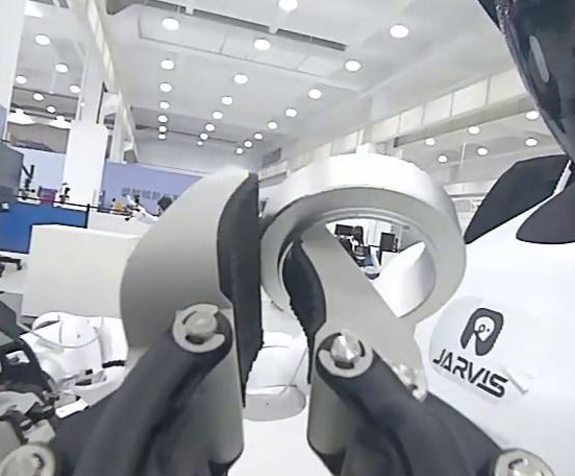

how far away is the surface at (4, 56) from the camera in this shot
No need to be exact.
587cm
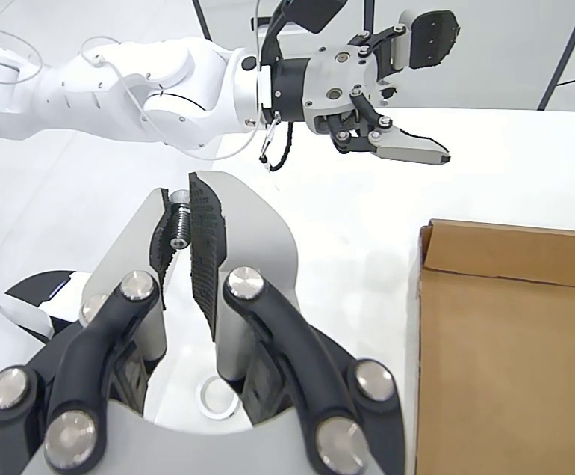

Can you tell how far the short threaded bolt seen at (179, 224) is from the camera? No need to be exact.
12cm
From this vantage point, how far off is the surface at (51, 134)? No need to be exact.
178cm
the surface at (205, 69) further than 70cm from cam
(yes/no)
No
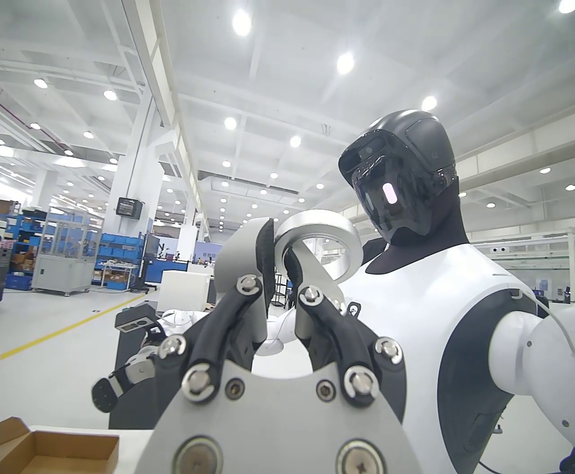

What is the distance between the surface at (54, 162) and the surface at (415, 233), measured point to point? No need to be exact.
927cm
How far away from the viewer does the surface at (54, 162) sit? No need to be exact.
596cm
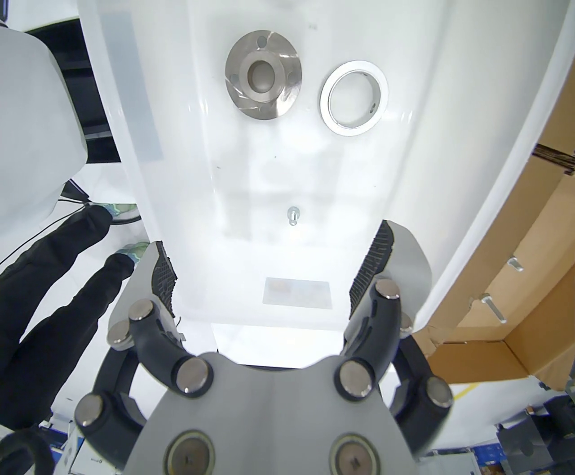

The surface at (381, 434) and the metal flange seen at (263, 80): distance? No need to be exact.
18cm
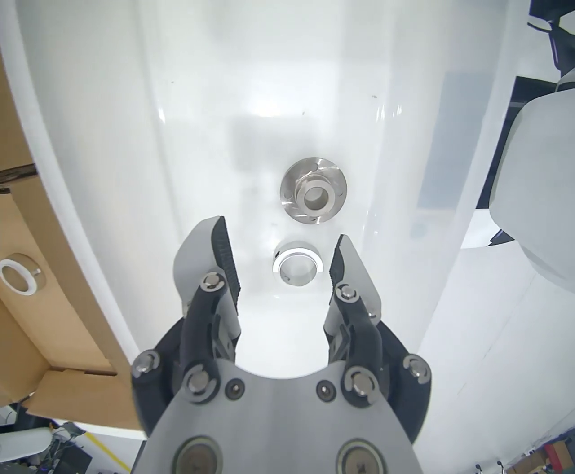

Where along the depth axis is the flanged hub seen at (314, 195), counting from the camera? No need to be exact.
17cm
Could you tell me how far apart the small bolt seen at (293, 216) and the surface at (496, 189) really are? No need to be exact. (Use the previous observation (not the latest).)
15cm
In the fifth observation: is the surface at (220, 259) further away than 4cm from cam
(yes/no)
Yes
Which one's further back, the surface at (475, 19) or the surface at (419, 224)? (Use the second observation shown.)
The surface at (475, 19)
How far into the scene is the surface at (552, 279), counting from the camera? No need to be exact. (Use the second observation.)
42cm
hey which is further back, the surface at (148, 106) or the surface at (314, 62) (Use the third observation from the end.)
The surface at (148, 106)
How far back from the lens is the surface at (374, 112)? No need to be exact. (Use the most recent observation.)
16cm
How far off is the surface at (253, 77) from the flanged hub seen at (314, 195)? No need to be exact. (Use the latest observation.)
10cm
